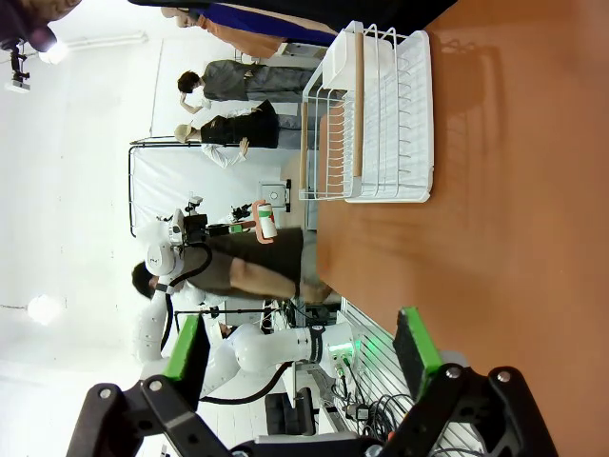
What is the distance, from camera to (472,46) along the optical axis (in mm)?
432

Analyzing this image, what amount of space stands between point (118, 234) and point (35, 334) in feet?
5.136

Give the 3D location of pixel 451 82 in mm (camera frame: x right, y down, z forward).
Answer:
(244, -255, 500)

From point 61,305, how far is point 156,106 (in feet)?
7.370

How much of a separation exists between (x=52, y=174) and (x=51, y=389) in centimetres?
215.3

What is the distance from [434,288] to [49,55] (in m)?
4.086

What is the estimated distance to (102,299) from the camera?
2983mm

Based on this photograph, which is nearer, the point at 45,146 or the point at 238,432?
the point at 238,432

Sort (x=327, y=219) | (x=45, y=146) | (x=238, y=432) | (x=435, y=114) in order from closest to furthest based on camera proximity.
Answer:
(x=435, y=114) → (x=327, y=219) → (x=238, y=432) → (x=45, y=146)

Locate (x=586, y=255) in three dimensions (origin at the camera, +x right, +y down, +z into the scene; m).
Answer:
(0.281, 0.020, 0.262)

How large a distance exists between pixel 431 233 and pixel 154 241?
2.753 feet

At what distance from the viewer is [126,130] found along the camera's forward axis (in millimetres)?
2946

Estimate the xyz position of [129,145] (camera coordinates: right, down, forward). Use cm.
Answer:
(-169.6, -87.1, 296.4)

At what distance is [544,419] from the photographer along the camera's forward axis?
0.281 metres

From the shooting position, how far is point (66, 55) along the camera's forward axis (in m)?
2.720

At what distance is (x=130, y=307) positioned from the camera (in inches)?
120.49

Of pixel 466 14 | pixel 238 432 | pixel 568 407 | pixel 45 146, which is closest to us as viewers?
pixel 568 407

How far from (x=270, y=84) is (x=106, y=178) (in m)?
1.815

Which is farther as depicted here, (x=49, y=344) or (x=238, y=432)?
(x=49, y=344)

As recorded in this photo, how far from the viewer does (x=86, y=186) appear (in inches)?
113.62

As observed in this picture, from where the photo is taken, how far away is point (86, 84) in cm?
280.6

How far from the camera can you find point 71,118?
2.793 metres
